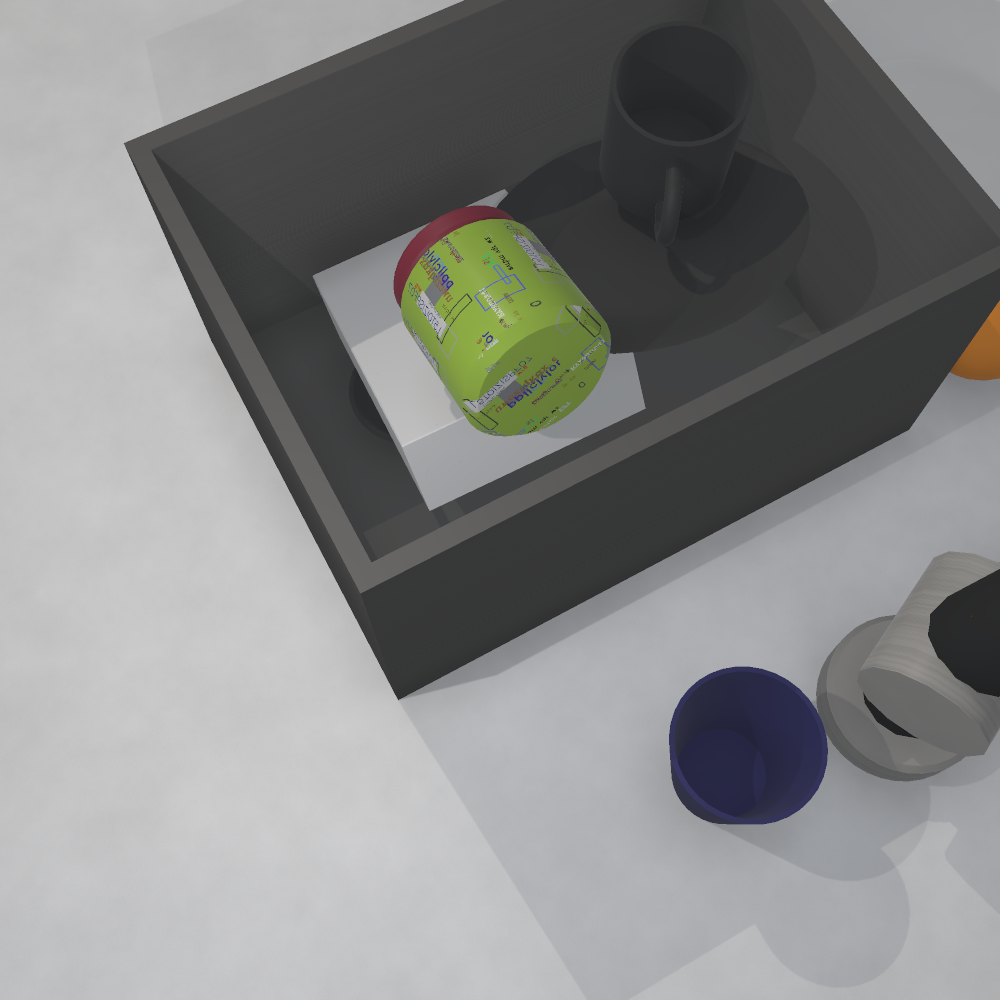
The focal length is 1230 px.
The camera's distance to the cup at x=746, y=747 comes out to 30.3 in.
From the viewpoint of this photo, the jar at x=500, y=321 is 23.9 in away.
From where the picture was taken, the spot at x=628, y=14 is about 31.1 in away.
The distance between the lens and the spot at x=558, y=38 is 30.5 in.
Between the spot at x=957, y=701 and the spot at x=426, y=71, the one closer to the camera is the spot at x=957, y=701.
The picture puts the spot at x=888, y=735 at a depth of 29.1 in.
